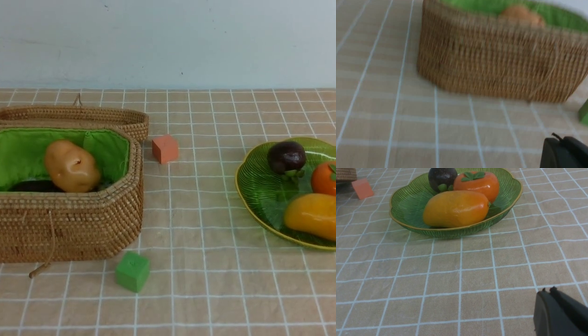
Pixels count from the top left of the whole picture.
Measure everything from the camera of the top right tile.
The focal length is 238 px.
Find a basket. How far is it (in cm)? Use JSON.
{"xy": [507, 62], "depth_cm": 30.7}
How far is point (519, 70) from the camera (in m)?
0.32
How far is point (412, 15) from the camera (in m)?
0.46
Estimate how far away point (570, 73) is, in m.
0.33
